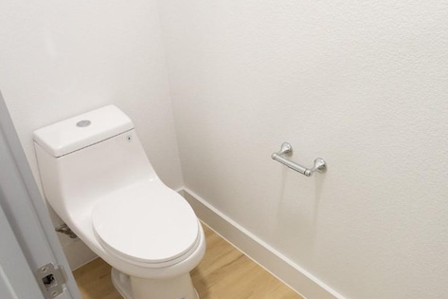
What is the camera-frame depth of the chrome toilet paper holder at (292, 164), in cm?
139.6
